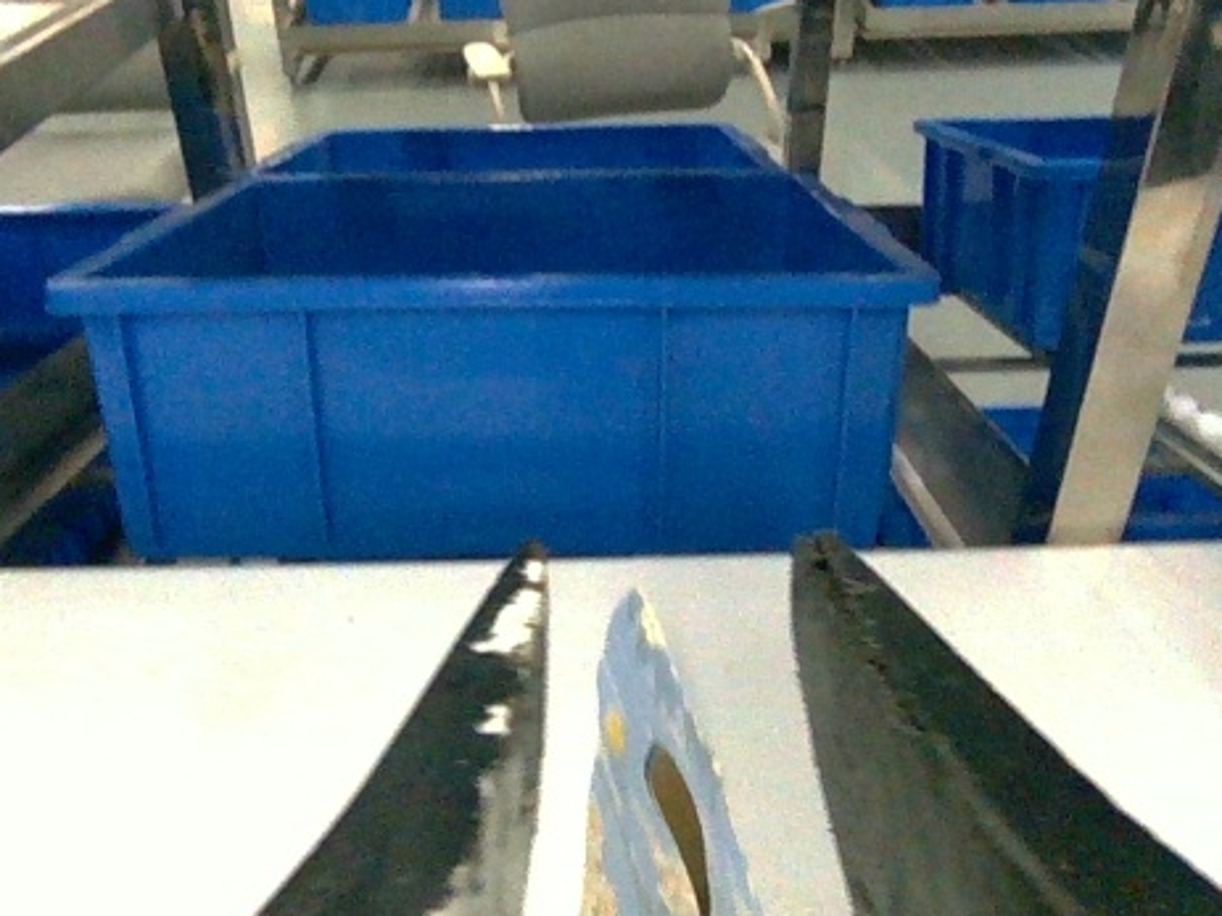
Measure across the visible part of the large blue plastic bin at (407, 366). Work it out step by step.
Actual size ~ 43.6 cm
Endpoints: (96, 370), (901, 362)
Size in the image = sqrt((901 - 96)**2 + (370 - 362)**2) = 805 px
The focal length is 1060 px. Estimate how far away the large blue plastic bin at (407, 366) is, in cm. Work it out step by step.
Distance = focal length * actual size / size in the image = 1060 * 43.6 / 805 = 57.4 cm
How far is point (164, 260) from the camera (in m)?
0.687
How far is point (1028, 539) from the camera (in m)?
0.548
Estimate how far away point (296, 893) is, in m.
0.061
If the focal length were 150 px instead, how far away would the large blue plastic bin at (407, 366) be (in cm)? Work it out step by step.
Distance = focal length * actual size / size in the image = 150 * 43.6 / 805 = 8.1 cm
